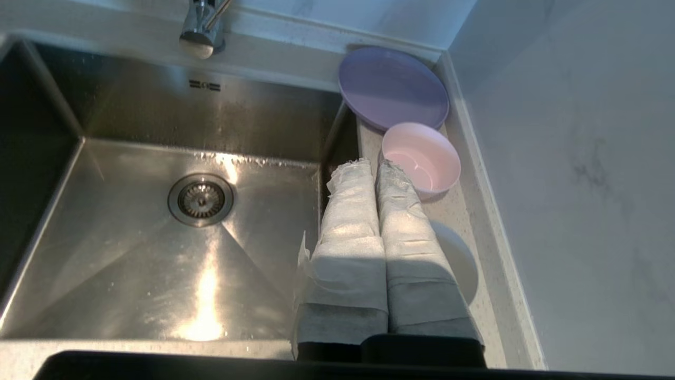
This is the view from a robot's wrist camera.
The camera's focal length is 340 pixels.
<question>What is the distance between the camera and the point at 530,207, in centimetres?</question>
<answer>43.8</answer>
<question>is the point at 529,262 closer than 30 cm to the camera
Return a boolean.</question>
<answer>False</answer>
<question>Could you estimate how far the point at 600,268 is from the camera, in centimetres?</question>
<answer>34.1</answer>
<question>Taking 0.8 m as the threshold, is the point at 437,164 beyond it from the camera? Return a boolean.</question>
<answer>False</answer>
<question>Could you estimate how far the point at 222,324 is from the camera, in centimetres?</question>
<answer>56.4</answer>
